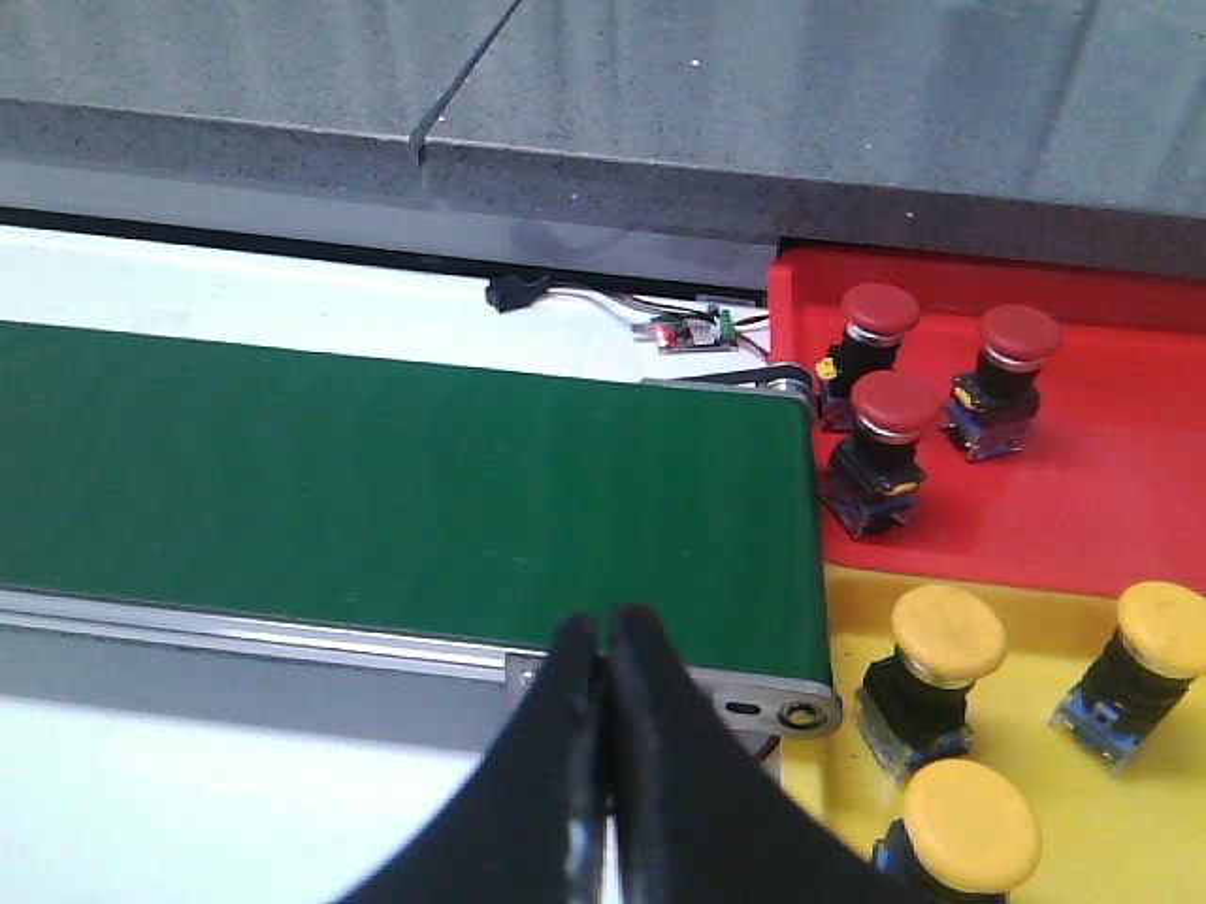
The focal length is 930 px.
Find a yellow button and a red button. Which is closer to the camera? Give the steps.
Yellow button: at (969, 823), depth ≈ 26.3 cm
Red button: at (880, 309), depth ≈ 45.2 cm
Comparison: 26.3 < 45.2
Closer: yellow button
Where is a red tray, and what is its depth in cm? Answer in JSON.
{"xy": [1095, 509], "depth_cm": 45.8}
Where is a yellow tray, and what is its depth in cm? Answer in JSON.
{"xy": [1120, 837], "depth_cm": 34.1}
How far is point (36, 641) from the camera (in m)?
0.396
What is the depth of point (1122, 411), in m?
0.513
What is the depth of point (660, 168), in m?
0.536
